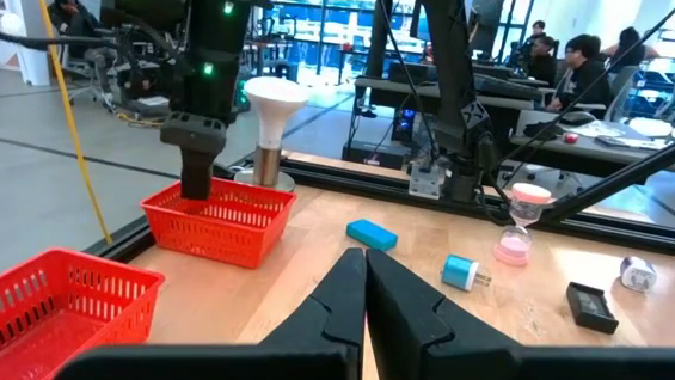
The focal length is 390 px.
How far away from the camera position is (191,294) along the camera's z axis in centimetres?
37.1

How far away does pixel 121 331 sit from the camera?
26.3 centimetres

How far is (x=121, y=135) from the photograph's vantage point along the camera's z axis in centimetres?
348.3

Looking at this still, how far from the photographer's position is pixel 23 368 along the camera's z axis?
0.270 metres

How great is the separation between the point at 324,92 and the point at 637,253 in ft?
12.811

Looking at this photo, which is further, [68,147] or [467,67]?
[68,147]

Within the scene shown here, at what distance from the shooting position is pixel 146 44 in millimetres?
364

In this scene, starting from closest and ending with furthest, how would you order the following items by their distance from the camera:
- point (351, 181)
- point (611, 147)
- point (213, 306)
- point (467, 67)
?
point (213, 306)
point (467, 67)
point (351, 181)
point (611, 147)

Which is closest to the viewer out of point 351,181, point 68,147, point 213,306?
point 213,306

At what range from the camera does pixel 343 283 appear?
8.2 cm

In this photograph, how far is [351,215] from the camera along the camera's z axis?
0.582 m

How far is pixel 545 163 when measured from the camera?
0.931 m

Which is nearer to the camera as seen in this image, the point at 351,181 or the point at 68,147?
the point at 351,181

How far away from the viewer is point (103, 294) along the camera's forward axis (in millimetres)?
314

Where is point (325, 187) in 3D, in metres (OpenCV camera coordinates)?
(-0.021, -0.005, 0.671)

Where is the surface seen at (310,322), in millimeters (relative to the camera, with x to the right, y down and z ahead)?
(-5, 22, 65)

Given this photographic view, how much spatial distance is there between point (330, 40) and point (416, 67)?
3227 mm

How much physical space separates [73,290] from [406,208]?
0.462 meters

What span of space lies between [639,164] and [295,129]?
340.1 centimetres

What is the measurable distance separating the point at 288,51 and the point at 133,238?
13.371 ft

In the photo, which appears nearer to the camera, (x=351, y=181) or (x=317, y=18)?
(x=351, y=181)

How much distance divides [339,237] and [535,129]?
73.0 cm

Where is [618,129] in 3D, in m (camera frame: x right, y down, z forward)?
(0.779, -0.167, 1.090)
